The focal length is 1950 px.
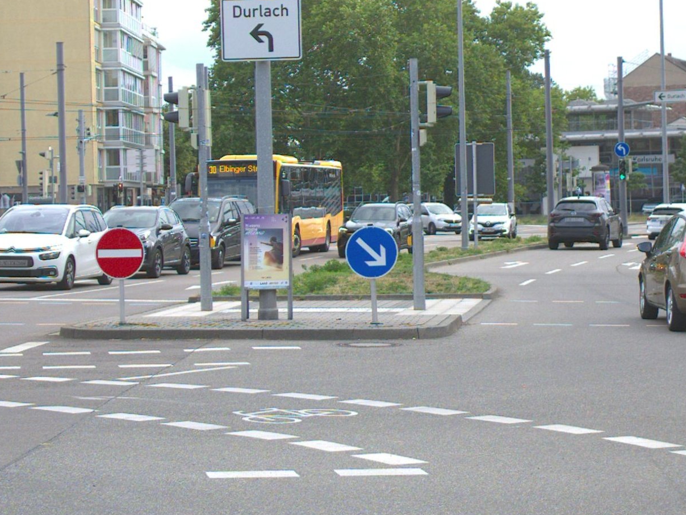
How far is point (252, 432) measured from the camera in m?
13.0

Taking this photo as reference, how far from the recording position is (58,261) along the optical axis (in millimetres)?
36382

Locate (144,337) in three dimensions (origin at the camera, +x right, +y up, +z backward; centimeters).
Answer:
(-222, -90, -2182)

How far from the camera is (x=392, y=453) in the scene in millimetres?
11848

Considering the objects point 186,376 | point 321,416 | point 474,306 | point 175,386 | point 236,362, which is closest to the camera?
point 321,416

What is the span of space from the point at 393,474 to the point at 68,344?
1065cm

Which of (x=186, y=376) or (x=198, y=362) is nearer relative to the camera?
(x=186, y=376)

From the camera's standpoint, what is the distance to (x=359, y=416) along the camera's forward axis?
13853 millimetres

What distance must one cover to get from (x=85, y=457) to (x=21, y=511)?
2.10 m

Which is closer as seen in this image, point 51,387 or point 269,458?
point 269,458

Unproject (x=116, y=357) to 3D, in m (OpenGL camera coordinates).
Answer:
(-2.28, -0.99, -19.53)

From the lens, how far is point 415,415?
1400 cm

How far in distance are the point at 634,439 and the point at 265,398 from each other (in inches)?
137

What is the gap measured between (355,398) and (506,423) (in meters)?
1.96

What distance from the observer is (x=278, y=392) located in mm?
15517

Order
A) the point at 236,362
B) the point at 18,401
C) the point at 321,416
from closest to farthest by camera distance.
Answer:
the point at 321,416 → the point at 18,401 → the point at 236,362

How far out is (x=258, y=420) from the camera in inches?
535

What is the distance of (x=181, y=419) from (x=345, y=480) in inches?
124

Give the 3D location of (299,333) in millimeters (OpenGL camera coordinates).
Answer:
(-485, -845, -21646)

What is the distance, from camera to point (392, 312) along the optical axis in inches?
1035

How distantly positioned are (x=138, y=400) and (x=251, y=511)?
5.50m

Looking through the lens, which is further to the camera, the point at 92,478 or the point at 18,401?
the point at 18,401

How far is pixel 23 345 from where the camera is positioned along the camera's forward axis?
22.1m
